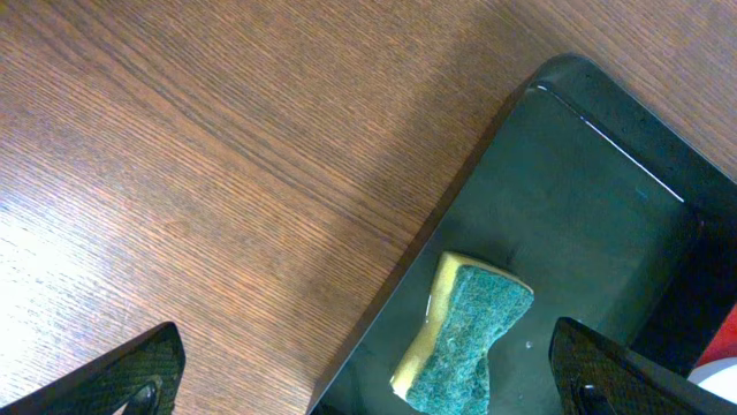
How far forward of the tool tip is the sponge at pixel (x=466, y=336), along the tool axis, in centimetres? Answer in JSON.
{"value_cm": 9.2}
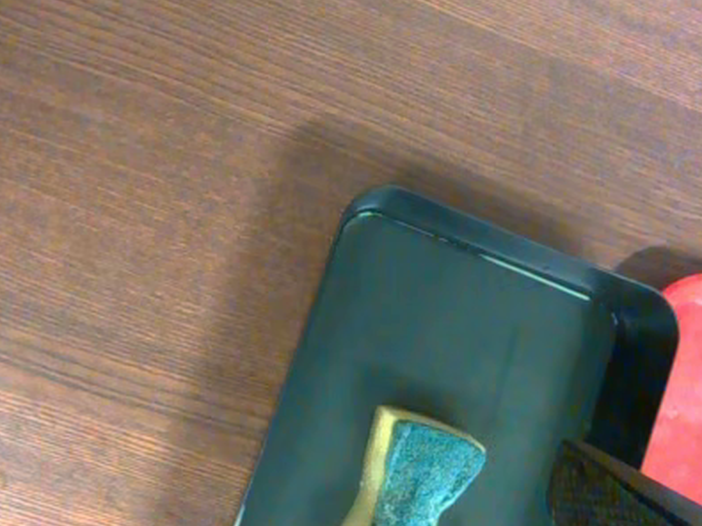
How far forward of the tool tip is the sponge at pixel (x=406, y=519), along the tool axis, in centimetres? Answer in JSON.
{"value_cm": 13.3}
